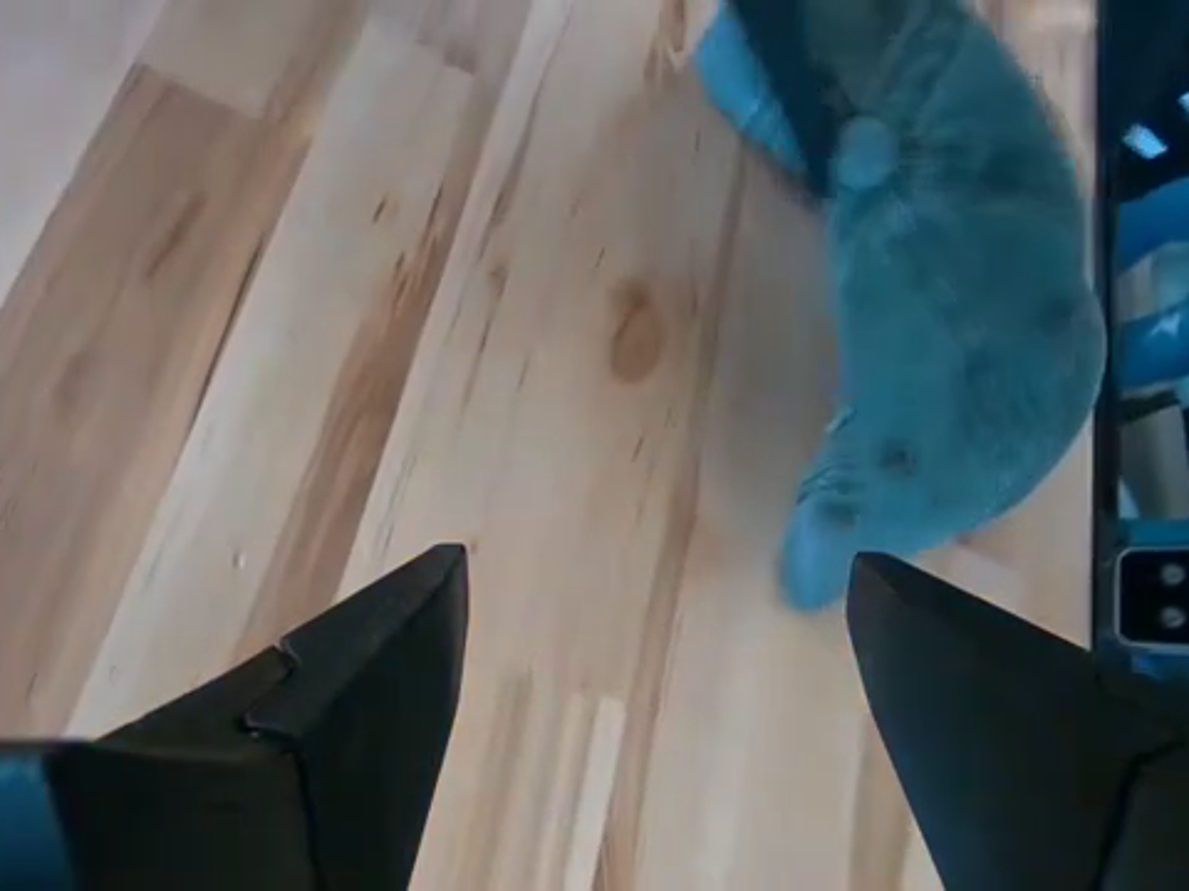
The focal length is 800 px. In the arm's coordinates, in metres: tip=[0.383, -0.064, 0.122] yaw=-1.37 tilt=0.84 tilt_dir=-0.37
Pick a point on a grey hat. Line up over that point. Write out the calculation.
Grey hat: pixel (935, 295)
Spot straight below the gripper: (412, 655)
Offset right in the picture ≈ 0.097 m
Offset up in the picture ≈ 0.083 m
Picture right, in the arm's axes = (cos(yaw), sin(yaw)) = (cos(-1.37), sin(-1.37)) = (0.199, -0.980)
Picture up, in the arm's axes = (-sin(yaw), cos(yaw)) = (0.980, 0.199)
Move = offset right * picture right + offset up * picture up = 0.097 * (0.199, -0.980) + 0.083 * (0.980, 0.199) = (0.101, -0.079) m
New position = tip + move = (0.383, -0.064) + (0.101, -0.079) = (0.484, -0.143) m
Length of the move = sqrt(0.101^2 + (-0.079)^2) = 0.128 m
Already lined up (within 0.02 m)? 0.128 >= 0.02, so no
